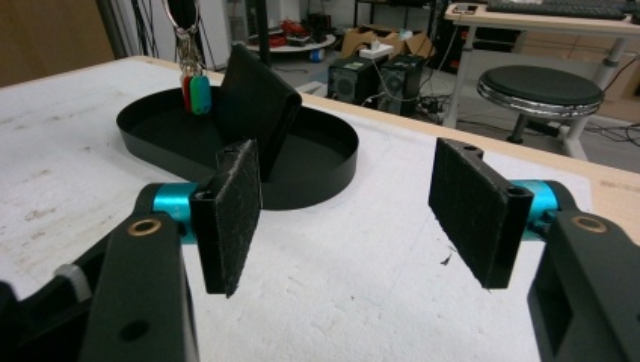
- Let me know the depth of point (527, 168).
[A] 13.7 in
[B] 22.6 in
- A
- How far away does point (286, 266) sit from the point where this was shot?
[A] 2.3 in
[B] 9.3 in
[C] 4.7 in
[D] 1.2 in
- B
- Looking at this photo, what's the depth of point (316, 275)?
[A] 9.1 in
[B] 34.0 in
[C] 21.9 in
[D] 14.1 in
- A
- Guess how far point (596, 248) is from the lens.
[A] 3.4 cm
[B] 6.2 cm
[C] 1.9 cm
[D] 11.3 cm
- B
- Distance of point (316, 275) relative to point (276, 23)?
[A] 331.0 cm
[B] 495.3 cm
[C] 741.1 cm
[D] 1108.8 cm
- A
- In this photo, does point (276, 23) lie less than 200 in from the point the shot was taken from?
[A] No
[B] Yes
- B
